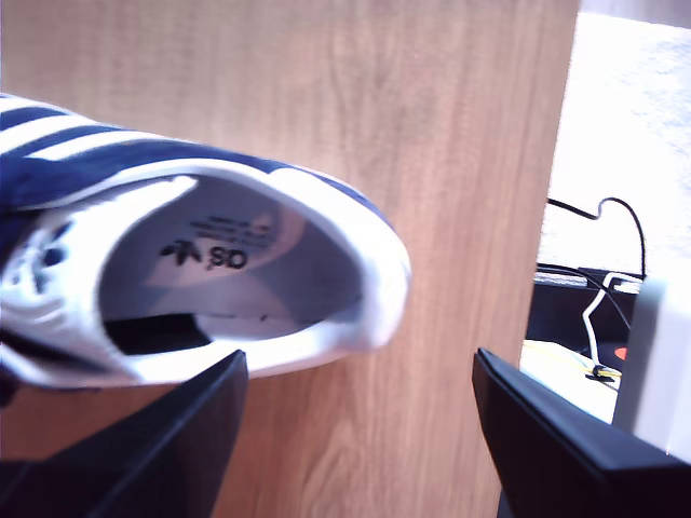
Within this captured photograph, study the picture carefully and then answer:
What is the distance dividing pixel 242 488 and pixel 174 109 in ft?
0.63

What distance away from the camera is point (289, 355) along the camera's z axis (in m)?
0.18

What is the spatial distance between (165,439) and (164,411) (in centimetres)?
1.0

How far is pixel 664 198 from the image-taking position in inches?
45.72

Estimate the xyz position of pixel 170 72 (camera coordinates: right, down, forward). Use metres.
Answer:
(-0.084, -0.087, 0.229)

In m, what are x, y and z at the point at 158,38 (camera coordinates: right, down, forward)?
(-0.089, -0.102, 0.227)

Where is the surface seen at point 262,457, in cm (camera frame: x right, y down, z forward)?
(-4.6, 10.2, 25.4)

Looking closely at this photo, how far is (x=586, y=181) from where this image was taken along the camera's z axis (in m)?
1.15

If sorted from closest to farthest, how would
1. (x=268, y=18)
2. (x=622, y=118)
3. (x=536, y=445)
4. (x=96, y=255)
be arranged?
(x=536, y=445)
(x=96, y=255)
(x=268, y=18)
(x=622, y=118)

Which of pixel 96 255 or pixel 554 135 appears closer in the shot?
pixel 96 255

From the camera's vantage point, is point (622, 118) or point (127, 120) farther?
point (622, 118)

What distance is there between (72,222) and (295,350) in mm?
85

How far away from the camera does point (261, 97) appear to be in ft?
0.77

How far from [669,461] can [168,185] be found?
0.14 metres

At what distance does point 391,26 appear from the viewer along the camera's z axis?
0.23 meters

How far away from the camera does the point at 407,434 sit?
0.848 feet

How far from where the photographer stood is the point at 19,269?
0.14 meters

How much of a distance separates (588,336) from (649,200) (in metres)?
0.53

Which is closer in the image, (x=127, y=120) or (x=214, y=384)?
(x=214, y=384)

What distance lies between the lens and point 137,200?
15.2 cm

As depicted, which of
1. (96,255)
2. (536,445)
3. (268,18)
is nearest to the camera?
(536,445)

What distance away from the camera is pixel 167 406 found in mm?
97

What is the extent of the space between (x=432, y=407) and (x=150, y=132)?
7.70 inches
